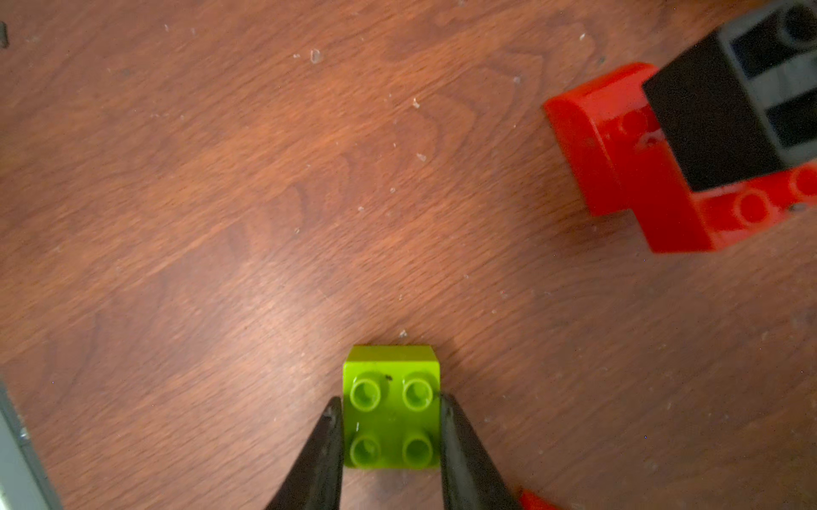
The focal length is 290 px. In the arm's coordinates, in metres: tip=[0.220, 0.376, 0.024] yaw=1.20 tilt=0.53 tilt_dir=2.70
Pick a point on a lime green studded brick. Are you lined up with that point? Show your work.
Lime green studded brick: at (389, 374)
Spot straight below the gripper: (396, 413)
Gap right in the picture ≈ -0.002 m
Gap up in the picture ≈ 0.013 m
Picture right, in the arm's axes = (cos(yaw), sin(yaw)) = (cos(1.20), sin(1.20)) = (0.362, 0.932)
Picture up, in the arm's axes = (-sin(yaw), cos(yaw)) = (-0.932, 0.362)
Move = gap right × picture right + gap up × picture up = -0.002 × (0.362, 0.932) + 0.013 × (-0.932, 0.362) = (-0.013, 0.003) m
New position = tip + move = (0.220, 0.376) + (-0.013, 0.003) = (0.207, 0.379) m
Distance to move = √((-0.013)² + 0.003²) = 0.013 m
Lined up (within 0.02 m)? 0.013 < 0.02, so yes
